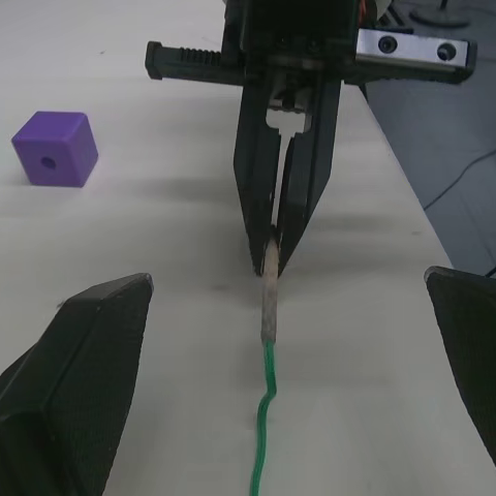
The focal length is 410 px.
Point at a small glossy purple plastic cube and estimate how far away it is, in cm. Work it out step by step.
Pixel: (54, 144)
Edge pixels: (16, 149), (96, 149)
Size in the image = 96 − 16 = 80 px
Real size ≈ 4.0 cm
Depth = focal length × real size ÷ size in the image = 410 × 4.0 ÷ 80 = 20.5 cm
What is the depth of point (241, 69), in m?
0.152
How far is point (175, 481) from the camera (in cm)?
11.7
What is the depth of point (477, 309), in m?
0.078
